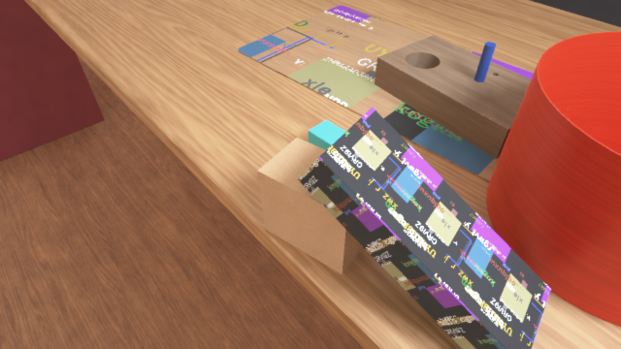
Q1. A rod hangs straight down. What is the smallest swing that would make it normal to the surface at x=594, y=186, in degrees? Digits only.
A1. 90

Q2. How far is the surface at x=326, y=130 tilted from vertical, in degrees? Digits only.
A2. 90

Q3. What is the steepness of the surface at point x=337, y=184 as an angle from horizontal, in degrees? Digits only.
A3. 89

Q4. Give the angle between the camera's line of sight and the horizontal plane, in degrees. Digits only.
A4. 44

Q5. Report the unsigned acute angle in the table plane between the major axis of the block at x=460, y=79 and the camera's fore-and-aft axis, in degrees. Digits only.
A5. 36

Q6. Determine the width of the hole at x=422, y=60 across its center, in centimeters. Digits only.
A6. 4.4

